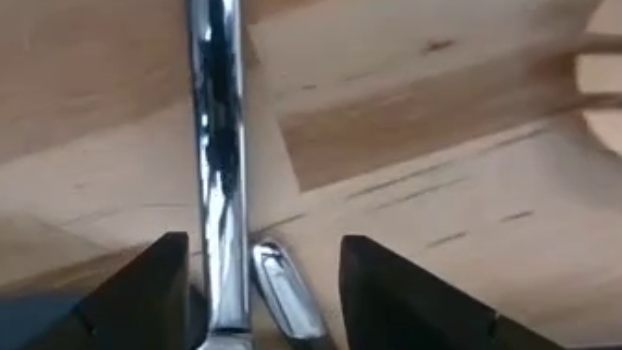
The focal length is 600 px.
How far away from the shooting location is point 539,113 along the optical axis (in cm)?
18.1

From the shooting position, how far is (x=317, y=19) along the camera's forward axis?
0.160m

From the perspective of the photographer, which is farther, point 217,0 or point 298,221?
point 298,221

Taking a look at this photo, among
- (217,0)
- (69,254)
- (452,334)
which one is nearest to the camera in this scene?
(452,334)

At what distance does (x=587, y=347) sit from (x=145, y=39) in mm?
173

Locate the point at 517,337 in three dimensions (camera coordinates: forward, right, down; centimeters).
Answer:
(7.3, 2.3, 1.8)

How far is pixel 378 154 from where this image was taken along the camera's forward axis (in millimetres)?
177

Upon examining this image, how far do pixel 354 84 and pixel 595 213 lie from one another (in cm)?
8.7

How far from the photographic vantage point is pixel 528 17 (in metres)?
0.170

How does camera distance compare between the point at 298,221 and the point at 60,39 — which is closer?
the point at 60,39

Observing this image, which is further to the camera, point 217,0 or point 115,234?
point 115,234

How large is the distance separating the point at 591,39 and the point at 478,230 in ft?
0.200

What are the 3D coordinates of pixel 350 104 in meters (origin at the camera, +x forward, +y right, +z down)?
(0.170, 0.010, -0.020)

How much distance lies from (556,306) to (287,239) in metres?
0.091

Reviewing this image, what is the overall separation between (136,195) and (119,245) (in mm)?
17

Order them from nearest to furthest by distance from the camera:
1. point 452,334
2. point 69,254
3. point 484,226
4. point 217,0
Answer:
point 452,334, point 217,0, point 69,254, point 484,226

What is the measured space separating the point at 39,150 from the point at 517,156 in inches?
5.37

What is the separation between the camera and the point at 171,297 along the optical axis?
0.082 metres

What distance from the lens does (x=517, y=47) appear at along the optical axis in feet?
0.565

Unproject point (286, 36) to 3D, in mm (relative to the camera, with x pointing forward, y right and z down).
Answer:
(160, -7, -37)

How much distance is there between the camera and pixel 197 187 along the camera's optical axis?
16.9cm

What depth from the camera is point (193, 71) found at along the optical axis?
15.1 centimetres

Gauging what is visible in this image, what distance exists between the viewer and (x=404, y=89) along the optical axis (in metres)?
0.172
